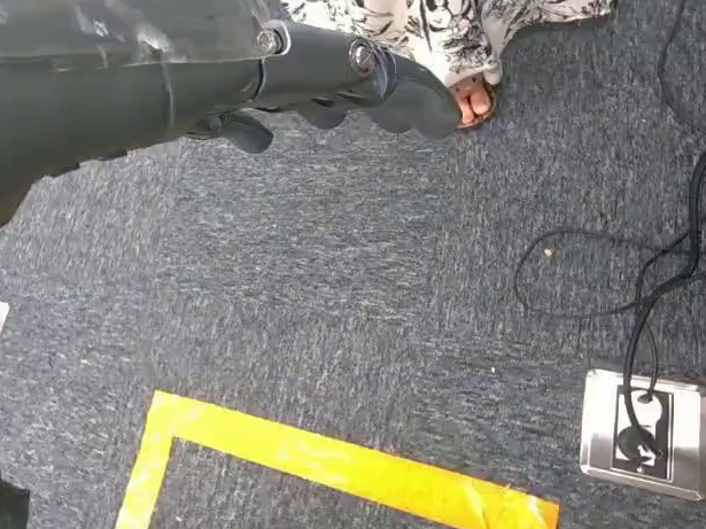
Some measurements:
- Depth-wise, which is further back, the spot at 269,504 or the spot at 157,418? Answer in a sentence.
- Of the two, the spot at 269,504 and the spot at 157,418, the farther is the spot at 157,418.
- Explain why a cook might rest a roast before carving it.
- Resting lets the juices settle back through the meat, so less runs out when it is carved.
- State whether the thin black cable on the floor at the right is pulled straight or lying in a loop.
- It is lying in a loose loop.
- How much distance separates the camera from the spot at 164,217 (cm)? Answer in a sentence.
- The estimated depth of the spot at 164,217 from the camera is 85.9 cm.
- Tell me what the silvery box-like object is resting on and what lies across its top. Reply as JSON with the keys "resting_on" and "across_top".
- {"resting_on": "carpet", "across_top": "black cable"}
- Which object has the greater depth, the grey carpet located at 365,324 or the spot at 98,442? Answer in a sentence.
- Of the two, the grey carpet located at 365,324 and the spot at 98,442, the farther is the spot at 98,442.
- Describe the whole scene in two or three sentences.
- The camera looks down at a grey carpeted floor, with a dark grey robotic hand or gripper reaching in from the upper left. Yellow tape marks a corner on the floor at the lower left, and a silvery box-like object with black cables sits at the lower right. At the top, someone's toes show beneath black-and-white patterned fabric.
